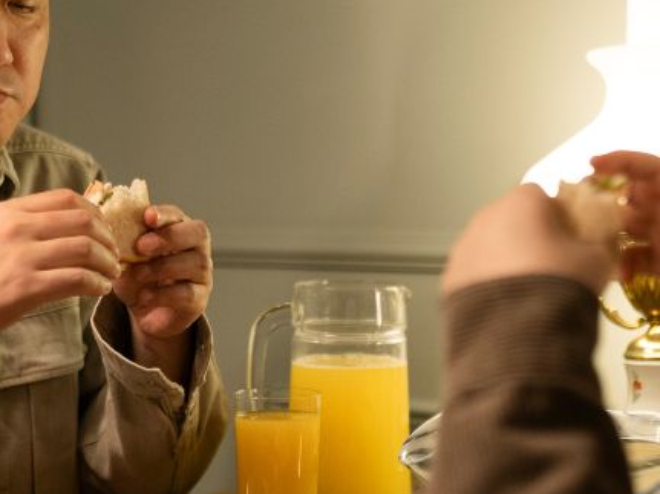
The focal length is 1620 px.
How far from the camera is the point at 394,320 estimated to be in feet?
5.68

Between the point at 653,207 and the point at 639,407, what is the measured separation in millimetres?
818

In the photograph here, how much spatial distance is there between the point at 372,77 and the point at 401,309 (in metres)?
0.80

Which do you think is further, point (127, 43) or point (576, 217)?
point (127, 43)

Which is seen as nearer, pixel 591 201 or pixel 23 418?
pixel 591 201

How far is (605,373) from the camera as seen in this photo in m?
2.21

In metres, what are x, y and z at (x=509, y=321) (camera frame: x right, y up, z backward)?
(0.08, -0.03, -0.70)

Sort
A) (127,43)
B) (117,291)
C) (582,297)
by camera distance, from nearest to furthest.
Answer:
(582,297) < (117,291) < (127,43)

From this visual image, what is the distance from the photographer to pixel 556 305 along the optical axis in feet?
2.30

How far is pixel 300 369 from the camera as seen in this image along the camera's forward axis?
169 cm

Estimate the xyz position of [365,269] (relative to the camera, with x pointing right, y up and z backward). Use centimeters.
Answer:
(5, -4, -249)

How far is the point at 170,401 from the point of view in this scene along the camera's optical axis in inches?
66.6

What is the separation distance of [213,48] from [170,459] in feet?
3.75

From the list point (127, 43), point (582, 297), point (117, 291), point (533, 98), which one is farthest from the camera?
point (127, 43)

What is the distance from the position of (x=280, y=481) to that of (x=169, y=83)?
1.39m

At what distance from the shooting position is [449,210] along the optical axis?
94.0 inches

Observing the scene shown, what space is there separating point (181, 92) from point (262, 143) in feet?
0.67

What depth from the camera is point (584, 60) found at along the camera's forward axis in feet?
7.29

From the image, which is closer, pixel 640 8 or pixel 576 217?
pixel 576 217

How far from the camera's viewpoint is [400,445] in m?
1.66

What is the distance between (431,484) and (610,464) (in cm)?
8

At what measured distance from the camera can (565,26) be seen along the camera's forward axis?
2.24 metres

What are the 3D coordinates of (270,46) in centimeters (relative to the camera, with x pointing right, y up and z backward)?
(-10, 32, -261)
